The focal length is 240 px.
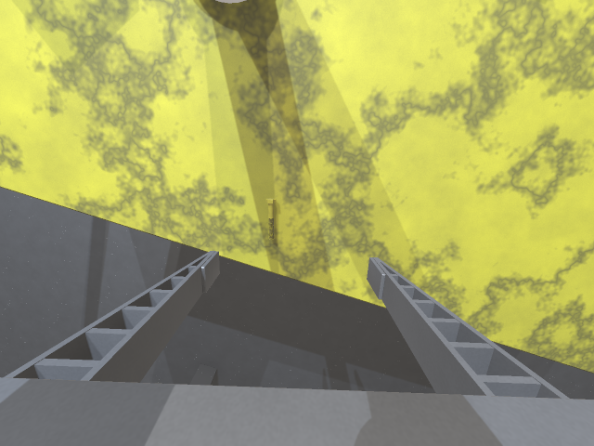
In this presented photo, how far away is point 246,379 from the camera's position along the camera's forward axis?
49.66 inches

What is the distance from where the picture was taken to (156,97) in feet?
0.739

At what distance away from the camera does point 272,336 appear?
1190 mm

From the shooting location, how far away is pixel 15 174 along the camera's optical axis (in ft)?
0.811

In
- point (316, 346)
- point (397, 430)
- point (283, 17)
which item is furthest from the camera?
point (316, 346)

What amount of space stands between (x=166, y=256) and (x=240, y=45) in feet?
3.583

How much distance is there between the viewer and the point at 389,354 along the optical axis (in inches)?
47.18

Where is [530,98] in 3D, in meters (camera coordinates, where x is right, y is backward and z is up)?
(0.216, -0.218, 0.115)

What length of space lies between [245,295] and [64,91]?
1025 mm

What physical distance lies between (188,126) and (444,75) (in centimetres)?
24.4

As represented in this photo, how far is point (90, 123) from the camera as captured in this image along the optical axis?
233 mm

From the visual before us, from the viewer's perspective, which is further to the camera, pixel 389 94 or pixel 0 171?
pixel 0 171

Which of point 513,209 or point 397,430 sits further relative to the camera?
point 513,209

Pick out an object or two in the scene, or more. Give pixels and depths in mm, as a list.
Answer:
- bolt (270, 216): 244 mm

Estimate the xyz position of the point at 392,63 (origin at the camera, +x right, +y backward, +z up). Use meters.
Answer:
(0.086, -0.213, 0.144)

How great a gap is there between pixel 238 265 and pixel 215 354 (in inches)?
20.68

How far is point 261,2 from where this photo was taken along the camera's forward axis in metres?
0.204

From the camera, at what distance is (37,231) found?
1082 mm
